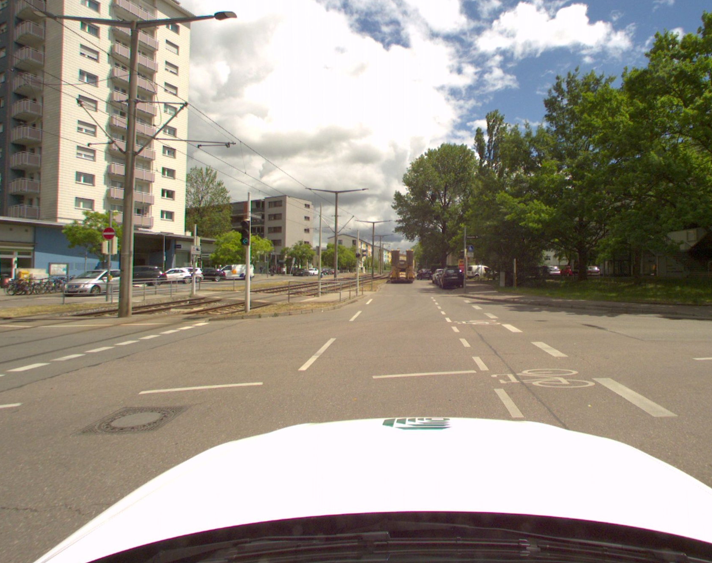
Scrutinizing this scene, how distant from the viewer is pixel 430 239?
61.7 metres

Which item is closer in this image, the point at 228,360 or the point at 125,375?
the point at 125,375

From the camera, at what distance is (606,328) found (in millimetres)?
9807

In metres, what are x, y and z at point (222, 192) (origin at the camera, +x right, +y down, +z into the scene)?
(-23.43, -16.15, 77.99)

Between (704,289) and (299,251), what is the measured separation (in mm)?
65615

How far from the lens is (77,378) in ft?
21.7

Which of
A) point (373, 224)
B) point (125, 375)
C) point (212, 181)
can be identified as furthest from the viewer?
point (212, 181)

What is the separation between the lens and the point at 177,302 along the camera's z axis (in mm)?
21640

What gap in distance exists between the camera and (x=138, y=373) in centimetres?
687

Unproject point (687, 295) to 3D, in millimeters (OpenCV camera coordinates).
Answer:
(15227, 649, 17011)

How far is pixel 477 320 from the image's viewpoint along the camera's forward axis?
39.9 ft

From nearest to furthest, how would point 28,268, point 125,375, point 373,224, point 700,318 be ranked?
point 125,375 < point 700,318 < point 28,268 < point 373,224

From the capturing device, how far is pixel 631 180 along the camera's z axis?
51.5 ft

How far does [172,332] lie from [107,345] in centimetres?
170

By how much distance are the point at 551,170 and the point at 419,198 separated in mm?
37440

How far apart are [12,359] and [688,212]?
63.1 feet

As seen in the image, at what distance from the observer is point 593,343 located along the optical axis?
7.81m

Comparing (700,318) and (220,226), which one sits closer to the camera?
(700,318)

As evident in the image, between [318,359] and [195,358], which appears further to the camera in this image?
[195,358]

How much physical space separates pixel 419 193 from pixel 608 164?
136 feet

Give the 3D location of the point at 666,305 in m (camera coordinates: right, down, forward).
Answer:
(12.11, 0.94, 14.55)

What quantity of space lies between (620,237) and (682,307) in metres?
4.30

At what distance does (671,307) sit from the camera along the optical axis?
550 inches
